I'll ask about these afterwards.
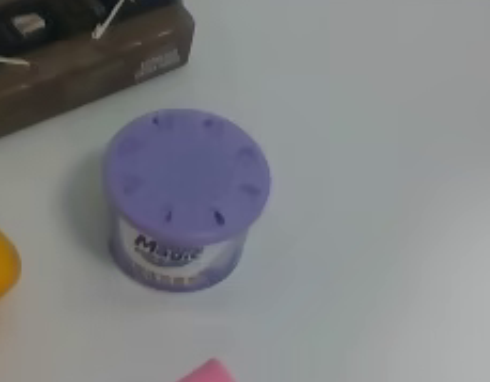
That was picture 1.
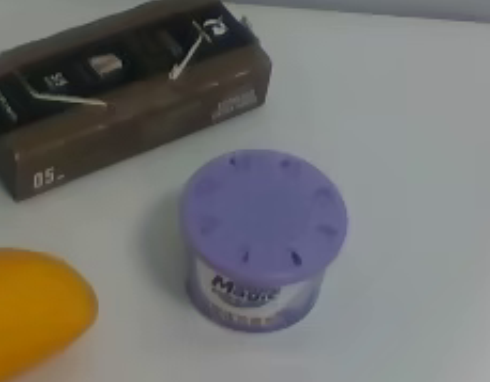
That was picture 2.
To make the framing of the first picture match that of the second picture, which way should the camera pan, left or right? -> left
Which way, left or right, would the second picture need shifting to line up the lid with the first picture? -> left
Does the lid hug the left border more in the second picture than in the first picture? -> no
